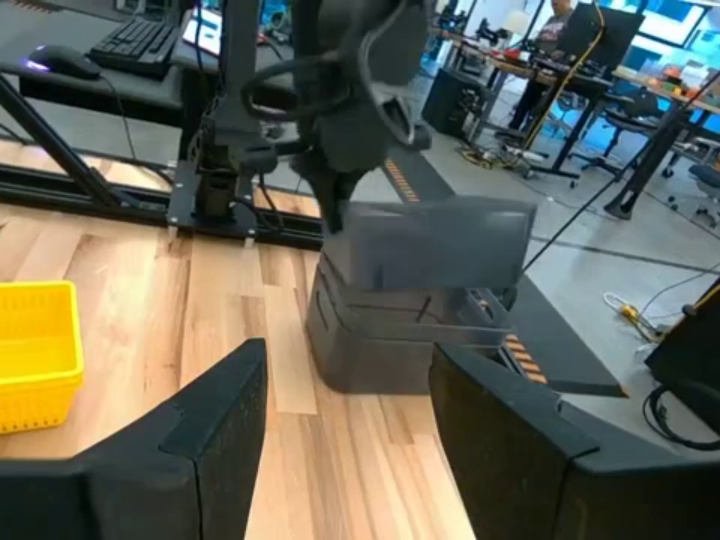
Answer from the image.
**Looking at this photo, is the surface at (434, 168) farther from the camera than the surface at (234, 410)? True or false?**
true

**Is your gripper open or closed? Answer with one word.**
Open

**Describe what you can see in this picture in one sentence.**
Another dark robot arm is holding a translucent grey bin or lid above a grey container on a wooden table, with a yellow basket to the left and an office workspace with desks in the background.

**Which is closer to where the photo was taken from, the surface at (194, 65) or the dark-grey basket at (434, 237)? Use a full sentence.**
Between the surface at (194, 65) and the dark-grey basket at (434, 237), the one closer to the camera is the dark-grey basket at (434, 237).

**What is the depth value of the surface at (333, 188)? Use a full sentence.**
In camera coordinates, the surface at (333, 188) has a depth of 44 cm.

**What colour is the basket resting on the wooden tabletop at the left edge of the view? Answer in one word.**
Yellow

